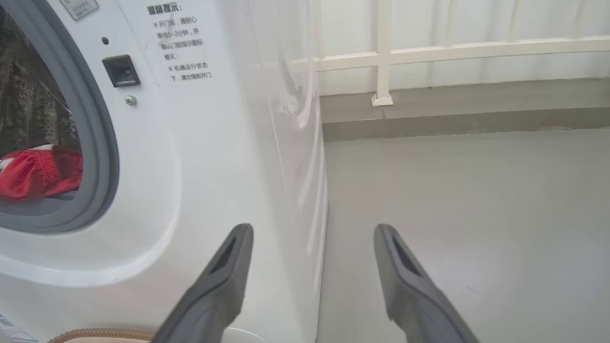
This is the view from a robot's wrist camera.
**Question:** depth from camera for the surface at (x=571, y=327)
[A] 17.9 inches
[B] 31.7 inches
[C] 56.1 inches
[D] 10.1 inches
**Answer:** A

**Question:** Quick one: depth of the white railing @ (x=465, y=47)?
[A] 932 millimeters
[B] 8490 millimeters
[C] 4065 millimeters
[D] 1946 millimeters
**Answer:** A

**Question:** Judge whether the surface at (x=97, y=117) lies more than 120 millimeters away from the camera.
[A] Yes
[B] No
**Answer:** A

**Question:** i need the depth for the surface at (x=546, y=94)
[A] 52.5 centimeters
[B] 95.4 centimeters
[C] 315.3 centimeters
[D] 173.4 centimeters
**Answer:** B

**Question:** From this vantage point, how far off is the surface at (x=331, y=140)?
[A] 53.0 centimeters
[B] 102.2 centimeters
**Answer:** B

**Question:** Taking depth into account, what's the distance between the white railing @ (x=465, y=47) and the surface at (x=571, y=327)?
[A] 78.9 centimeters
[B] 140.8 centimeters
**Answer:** A

